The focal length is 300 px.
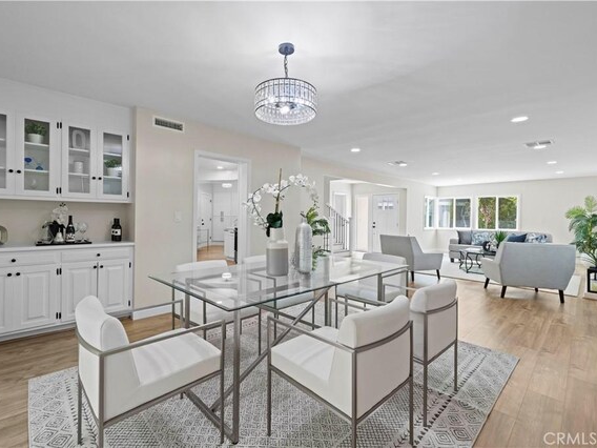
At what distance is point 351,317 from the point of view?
4.46 feet

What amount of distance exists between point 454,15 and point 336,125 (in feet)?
7.64

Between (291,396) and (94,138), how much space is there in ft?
10.9

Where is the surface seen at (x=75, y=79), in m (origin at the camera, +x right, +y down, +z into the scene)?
(-2.09, -1.35, 2.77)

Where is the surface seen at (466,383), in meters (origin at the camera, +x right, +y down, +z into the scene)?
(1.24, 1.18, 2.29)

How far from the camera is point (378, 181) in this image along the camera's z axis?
876 cm

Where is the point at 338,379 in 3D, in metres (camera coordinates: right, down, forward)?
(0.18, 0.71, 1.41)

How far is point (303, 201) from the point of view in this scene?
6639 millimetres

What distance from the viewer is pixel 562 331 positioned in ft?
11.1

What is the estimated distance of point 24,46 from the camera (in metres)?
2.24

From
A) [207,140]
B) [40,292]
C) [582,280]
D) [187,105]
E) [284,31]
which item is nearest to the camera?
[284,31]

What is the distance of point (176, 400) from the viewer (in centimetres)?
199

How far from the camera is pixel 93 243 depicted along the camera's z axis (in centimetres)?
330

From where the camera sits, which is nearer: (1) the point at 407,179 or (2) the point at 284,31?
(2) the point at 284,31

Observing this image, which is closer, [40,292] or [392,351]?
[392,351]

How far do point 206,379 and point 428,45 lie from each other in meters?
2.60

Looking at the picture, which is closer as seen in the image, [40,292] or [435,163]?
[40,292]

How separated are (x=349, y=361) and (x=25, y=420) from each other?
1972mm

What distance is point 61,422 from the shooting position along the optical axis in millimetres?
1743

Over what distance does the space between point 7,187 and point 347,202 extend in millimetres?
9739

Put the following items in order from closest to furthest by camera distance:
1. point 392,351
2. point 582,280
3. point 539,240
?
point 392,351 → point 582,280 → point 539,240

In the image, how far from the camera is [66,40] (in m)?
2.15

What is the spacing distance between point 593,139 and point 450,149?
1913 millimetres
